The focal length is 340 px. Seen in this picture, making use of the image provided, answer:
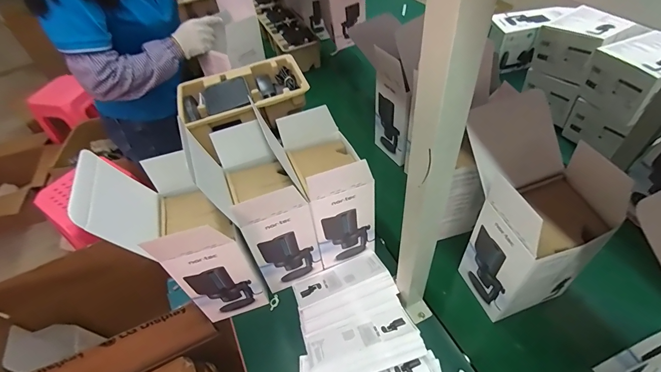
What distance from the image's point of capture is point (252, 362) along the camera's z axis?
0.623m

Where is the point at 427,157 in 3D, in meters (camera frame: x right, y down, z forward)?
(0.102, -0.030, 0.359)

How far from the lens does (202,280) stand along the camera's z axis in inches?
22.03

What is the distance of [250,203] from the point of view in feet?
1.586

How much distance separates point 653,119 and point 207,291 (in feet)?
2.861

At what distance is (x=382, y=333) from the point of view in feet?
1.878

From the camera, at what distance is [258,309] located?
26.76 inches

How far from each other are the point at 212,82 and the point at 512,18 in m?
0.948

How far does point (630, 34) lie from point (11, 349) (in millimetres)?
1966

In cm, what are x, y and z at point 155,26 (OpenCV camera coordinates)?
(-45.2, -41.2, 88.1)

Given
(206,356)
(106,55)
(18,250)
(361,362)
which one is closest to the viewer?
(361,362)

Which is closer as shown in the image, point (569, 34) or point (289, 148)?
point (289, 148)

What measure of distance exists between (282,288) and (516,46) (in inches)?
39.00

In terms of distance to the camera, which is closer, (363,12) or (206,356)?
(206,356)

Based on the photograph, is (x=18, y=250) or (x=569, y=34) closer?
(x=569, y=34)

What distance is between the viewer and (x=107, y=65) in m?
0.775

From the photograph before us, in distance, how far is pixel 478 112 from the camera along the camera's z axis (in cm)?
57.2

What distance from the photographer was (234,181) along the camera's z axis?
0.626m

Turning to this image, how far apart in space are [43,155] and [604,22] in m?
2.645

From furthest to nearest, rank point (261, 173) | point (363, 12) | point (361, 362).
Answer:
point (363, 12)
point (261, 173)
point (361, 362)

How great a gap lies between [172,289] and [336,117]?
894mm

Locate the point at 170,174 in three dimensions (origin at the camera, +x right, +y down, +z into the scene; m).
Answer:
(-0.273, -0.019, 0.580)

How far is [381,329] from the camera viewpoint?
584mm
